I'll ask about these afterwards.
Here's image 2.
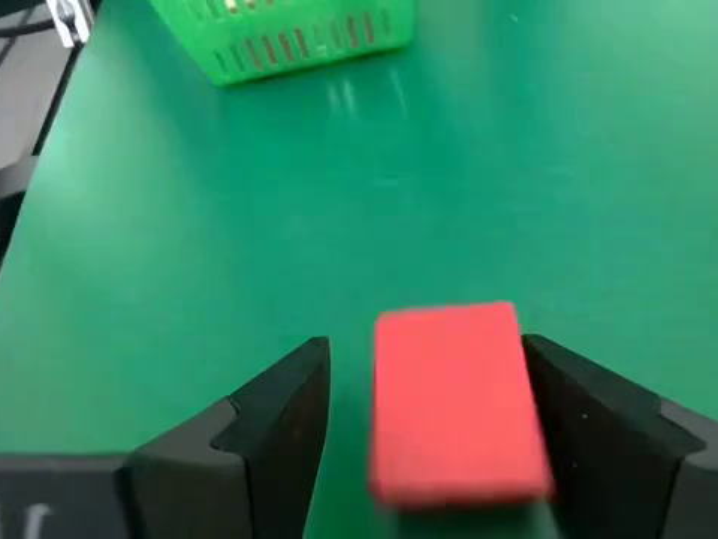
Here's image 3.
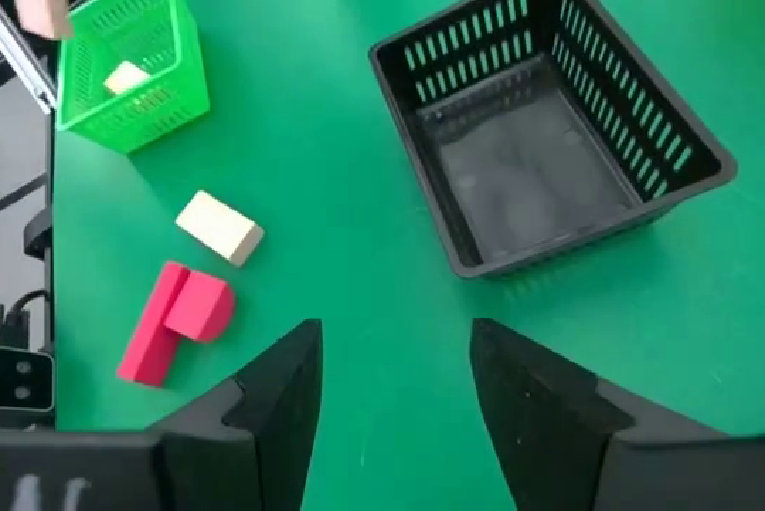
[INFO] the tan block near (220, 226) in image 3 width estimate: 3.0 cm
